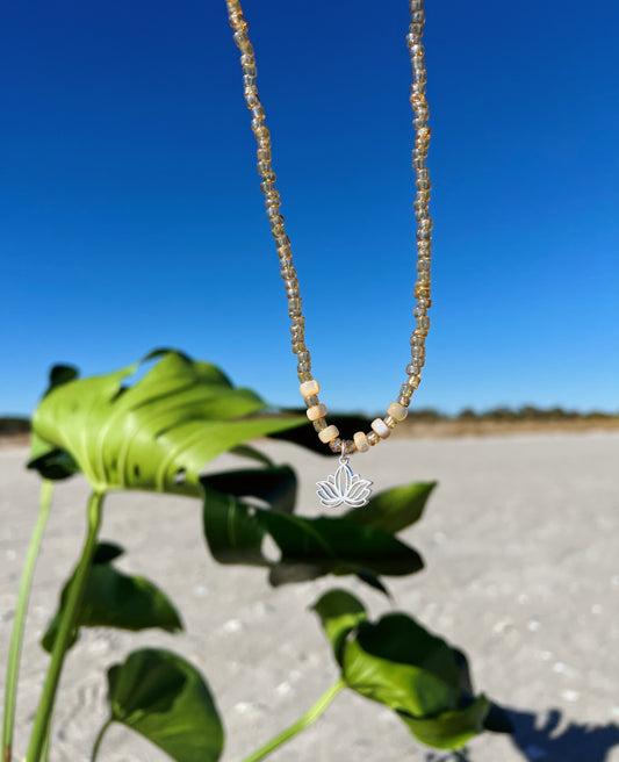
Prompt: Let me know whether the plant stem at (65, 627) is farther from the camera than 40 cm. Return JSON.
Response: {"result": true}

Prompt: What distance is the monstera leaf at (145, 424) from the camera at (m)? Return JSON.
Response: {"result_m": 0.57}

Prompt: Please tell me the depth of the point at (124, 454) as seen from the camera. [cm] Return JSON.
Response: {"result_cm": 57}

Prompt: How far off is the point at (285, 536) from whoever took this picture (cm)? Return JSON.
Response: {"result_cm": 54}

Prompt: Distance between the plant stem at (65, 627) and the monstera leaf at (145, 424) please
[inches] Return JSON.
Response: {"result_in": 5}

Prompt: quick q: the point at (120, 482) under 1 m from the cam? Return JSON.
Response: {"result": true}

